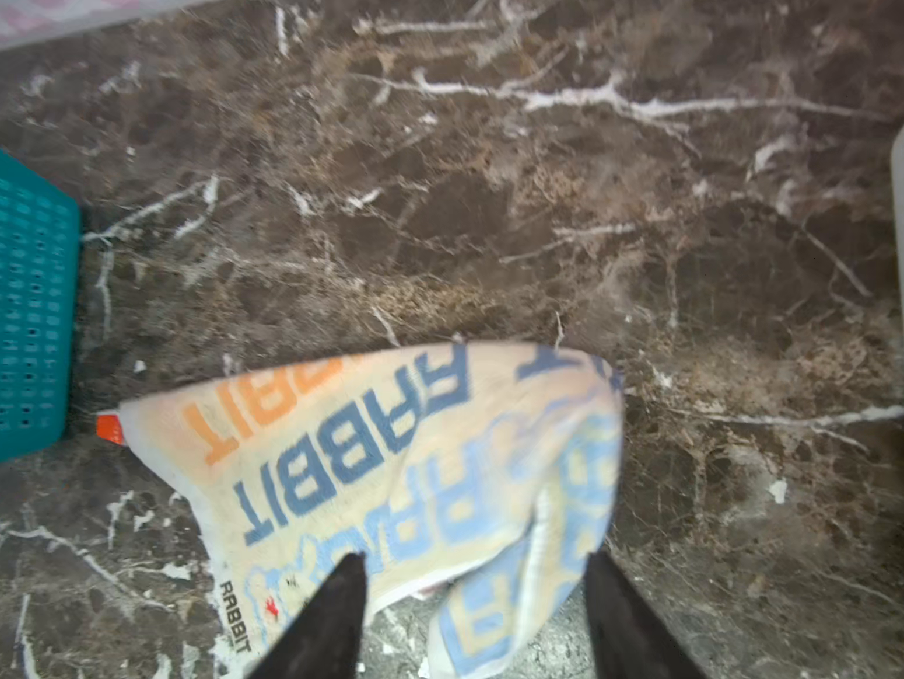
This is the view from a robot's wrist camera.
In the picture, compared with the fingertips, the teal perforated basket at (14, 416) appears higher.
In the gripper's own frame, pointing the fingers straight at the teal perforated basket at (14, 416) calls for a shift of 13in to the left and 3in down.
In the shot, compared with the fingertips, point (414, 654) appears lower.
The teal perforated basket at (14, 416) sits 15in from the gripper's fingertips.
